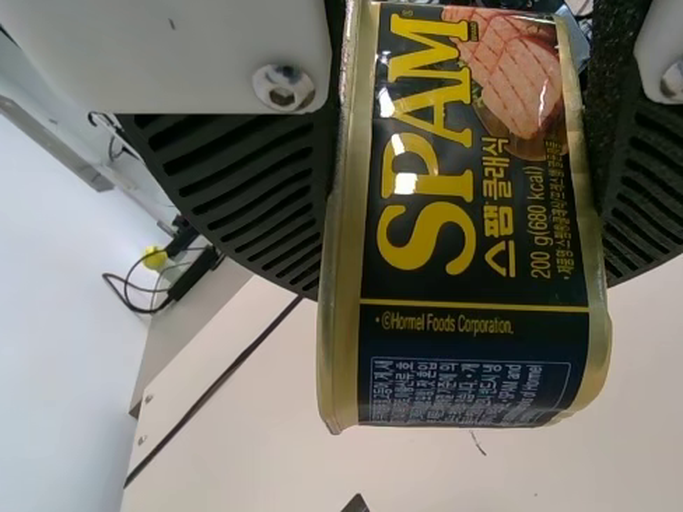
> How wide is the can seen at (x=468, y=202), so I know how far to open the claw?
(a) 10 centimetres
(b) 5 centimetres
b
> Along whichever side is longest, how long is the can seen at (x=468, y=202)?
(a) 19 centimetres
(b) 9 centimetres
b
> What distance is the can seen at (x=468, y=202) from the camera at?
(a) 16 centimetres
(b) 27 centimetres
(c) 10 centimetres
c
